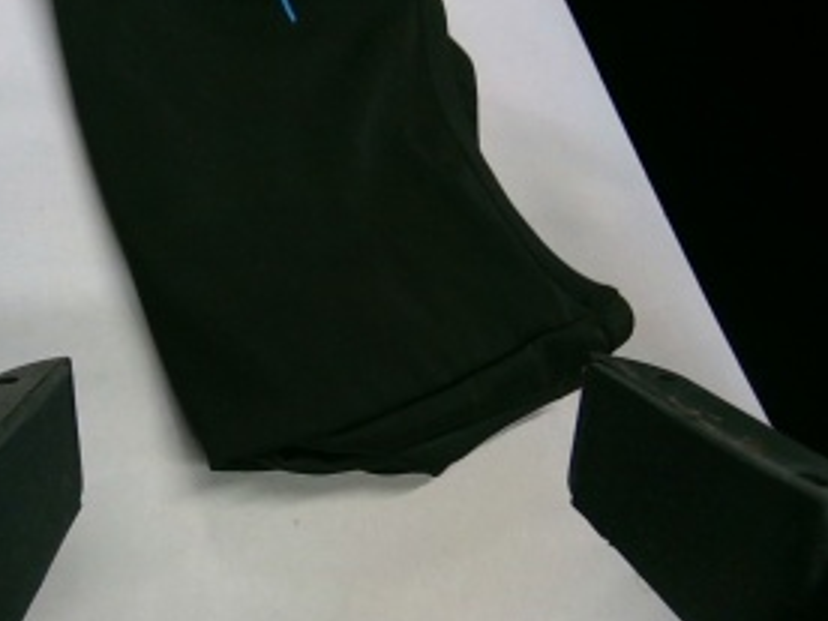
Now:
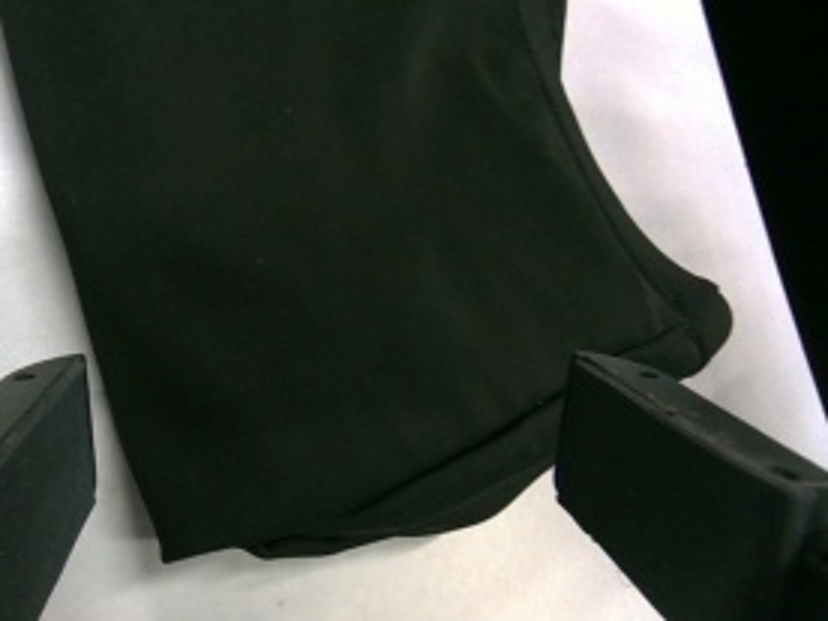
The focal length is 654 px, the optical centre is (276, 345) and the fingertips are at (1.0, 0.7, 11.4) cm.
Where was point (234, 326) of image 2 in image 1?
[247, 310]
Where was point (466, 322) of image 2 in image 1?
[416, 310]
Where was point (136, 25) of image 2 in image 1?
[168, 119]
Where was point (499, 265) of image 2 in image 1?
[438, 273]
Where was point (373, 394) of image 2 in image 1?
[350, 356]
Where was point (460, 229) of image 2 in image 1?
[406, 249]
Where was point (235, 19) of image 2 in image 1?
[233, 113]
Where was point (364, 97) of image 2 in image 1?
[327, 161]
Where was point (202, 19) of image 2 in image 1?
[211, 114]
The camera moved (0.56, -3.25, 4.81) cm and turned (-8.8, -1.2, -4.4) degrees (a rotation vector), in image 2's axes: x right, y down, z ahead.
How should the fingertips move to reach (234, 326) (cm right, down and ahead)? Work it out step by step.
In image 1: (247, 310)
Lens distortion: small
With the camera's turn undone = (247, 310) rotated by (8.8, 1.2, 4.4) degrees = (267, 206)
Parallax in y = 206 - 326 = -120 px
Pixels from centre = 206 - 345 = -139 px
Depth = (focal length × move down - pixels from centre × move ahead) / parallax = (654 × (-3.25) - (-139) × 4.81) / (-120) = (-2125.5 - (-668.59)) / (-120) = -1456.91 / (-120) = 12.1 cm
Right of the camera = (x - centre x) × depth / focal length = (234 - 276) × 12.1 / 654 = -0.8 cm
Down from the camera = (y - centre y) × depth / focal length = (326 - 345) × 12.1 / 654 = -0.4 cm
Offset = (right, down, depth) - fingertips = (-0.8, -0.4, 12.1) - (1.0, 0.7, 11.4) = (-1.8, -1.1, 0.7) cm
If I closed now, would that point be between the fingertips? maybe
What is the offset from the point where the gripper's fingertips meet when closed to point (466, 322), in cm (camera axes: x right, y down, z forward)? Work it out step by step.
In image 1: (416, 310)
Lens distortion: small
With the camera's turn undone = (416, 310) rotated by (8.8, 1.2, 4.4) degrees = (439, 219)
Parallax in y = 219 - 322 = -103 px
Pixels from centre = 219 - 345 = -126 px
Depth = (focal length × move down - pixels from centre × move ahead) / parallax = (654 × (-3.25) - (-126) × 4.81) / (-103) = (-2125.5 - (-606.06)) / (-103) = -1519.44 / (-103) = 14.8 cm
Right of the camera = (x - centre x) × depth / focal length = (466 - 276) × 14.8 / 654 = 4.3 cm
Down from the camera = (y - centre y) × depth / focal length = (322 - 345) × 14.8 / 654 = -0.5 cm
Offset = (right, down, depth) - fingertips = (4.3, -0.5, 14.8) - (1.0, 0.7, 11.4) = (3.3, -1.2, 3.4) cm
If I closed now, would that point be between the fingertips? no
